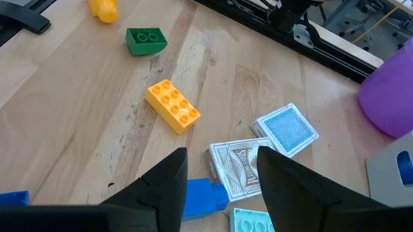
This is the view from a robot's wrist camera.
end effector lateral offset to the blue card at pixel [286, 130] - Right: 110 mm.
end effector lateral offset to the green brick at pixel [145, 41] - Left: 82 mm.
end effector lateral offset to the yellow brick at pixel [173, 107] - Left: 40 mm.
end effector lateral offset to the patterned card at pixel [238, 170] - Right: 32 mm.
